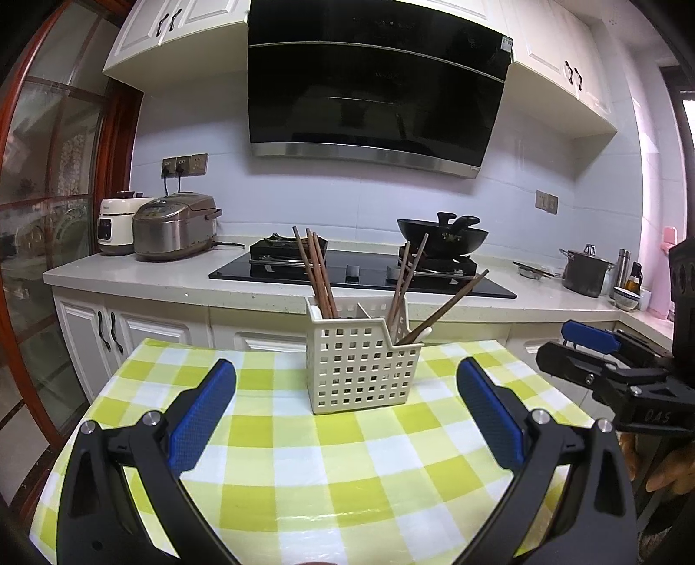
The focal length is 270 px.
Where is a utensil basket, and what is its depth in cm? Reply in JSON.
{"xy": [355, 367], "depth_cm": 32.2}
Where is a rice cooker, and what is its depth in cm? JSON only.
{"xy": [121, 207], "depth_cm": 71.0}
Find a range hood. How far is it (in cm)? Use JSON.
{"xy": [380, 81], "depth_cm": 69.4}
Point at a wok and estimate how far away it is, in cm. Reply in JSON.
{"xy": [450, 240], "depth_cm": 69.6}
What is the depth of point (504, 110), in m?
0.911
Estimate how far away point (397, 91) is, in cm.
71.8
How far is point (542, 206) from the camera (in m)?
1.054
